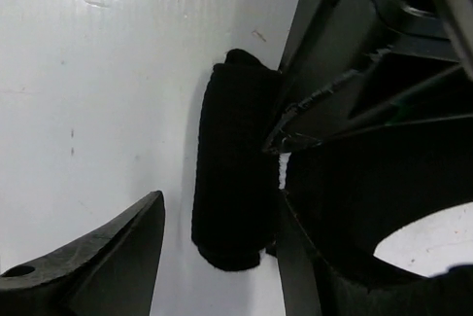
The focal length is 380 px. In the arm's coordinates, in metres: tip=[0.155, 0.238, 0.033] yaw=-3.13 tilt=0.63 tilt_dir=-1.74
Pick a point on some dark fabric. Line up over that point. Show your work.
Dark fabric: pixel (235, 201)
Where the gripper would land: (217, 200)
Error right in the picture: about 0.007 m
Error up in the picture: about 0.000 m
Picture right, in the arm's axes = (cos(yaw), sin(yaw)) = (cos(-3.13), sin(-3.13)) = (-1.000, -0.012)
Picture up, in the arm's axes = (-sin(yaw), cos(yaw)) = (0.012, -1.000)
Move = error right * picture right + error up * picture up = 0.007 * (-1.000, -0.012) + 0.000 * (0.012, -1.000) = (-0.007, 0.000) m
Goal = tip + move = (0.155, 0.238) + (-0.007, 0.000) = (0.148, 0.238) m
Length of the move = sqrt((-0.007)^2 + 0.000^2) = 0.007 m
Lined up before the move (within 0.02 m)? 0.007 < 0.02, so yes
